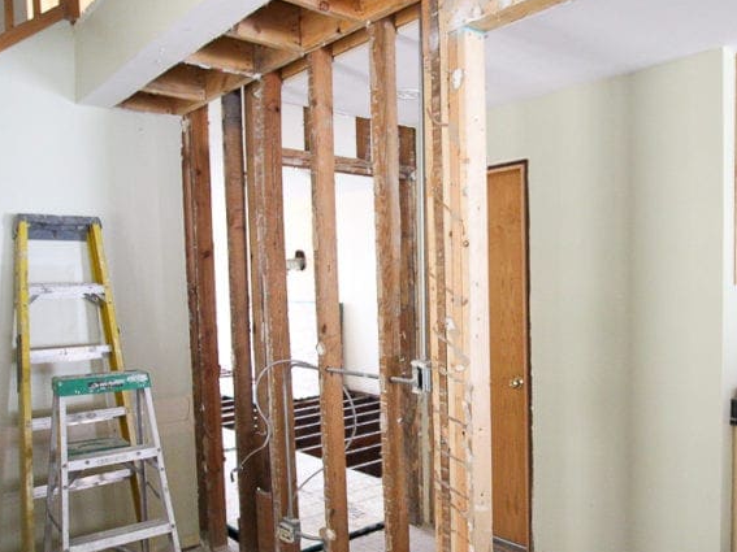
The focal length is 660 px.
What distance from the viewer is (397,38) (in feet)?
7.98

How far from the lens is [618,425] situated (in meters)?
2.66

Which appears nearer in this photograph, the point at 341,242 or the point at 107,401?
the point at 107,401

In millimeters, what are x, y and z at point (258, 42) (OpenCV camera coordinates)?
(-383, -847, 2574)

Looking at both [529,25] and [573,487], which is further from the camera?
[573,487]

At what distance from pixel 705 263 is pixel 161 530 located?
228 centimetres

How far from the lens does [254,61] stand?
292cm

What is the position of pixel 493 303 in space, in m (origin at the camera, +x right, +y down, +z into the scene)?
(0.64, 0.14, 3.29)

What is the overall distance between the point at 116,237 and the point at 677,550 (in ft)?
9.65

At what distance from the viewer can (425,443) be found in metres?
3.81

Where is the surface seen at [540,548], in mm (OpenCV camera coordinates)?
(838, 1336, 3026)

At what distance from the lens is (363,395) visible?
23.9 ft

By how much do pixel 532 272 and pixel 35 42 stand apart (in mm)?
2458

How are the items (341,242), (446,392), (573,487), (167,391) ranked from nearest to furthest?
1. (446,392)
2. (573,487)
3. (167,391)
4. (341,242)

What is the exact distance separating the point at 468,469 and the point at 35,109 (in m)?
2.58

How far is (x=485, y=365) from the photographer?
6.45 feet

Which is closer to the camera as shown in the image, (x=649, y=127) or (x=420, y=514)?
(x=649, y=127)

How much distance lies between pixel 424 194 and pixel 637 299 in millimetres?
1065

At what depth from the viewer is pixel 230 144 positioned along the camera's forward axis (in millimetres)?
3269

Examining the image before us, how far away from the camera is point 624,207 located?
265 centimetres

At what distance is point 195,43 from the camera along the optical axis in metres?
2.51

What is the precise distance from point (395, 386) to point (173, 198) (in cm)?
182

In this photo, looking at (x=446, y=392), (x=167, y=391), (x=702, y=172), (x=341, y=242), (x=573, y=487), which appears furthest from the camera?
(x=341, y=242)
